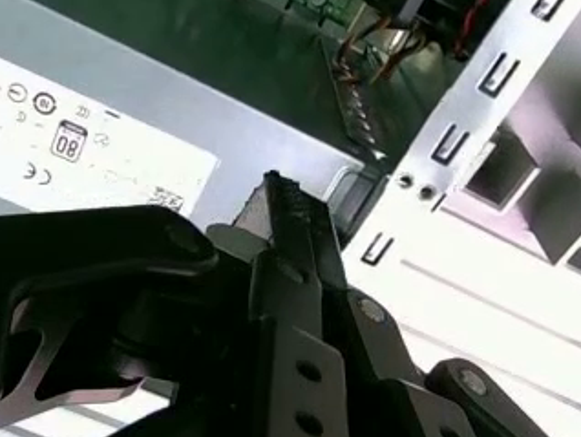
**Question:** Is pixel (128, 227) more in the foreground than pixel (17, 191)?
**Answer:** Yes

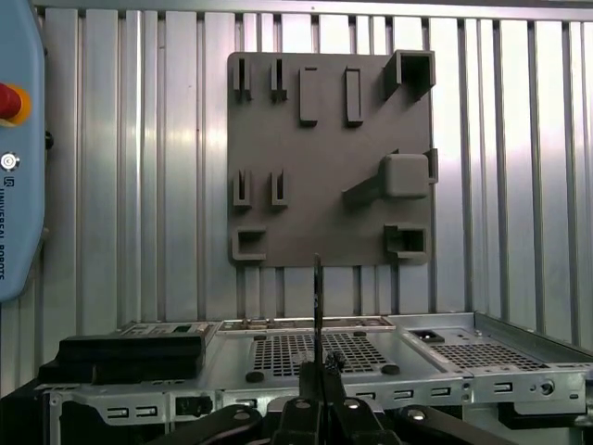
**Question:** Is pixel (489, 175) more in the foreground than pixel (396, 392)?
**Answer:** No

